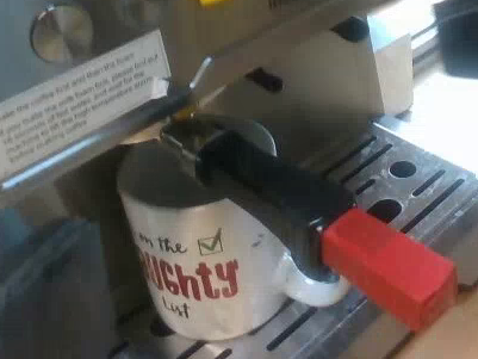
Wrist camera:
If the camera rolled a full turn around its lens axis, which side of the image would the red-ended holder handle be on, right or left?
right
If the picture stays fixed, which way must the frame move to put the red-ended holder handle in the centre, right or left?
right
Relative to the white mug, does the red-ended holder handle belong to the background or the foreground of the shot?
the foreground
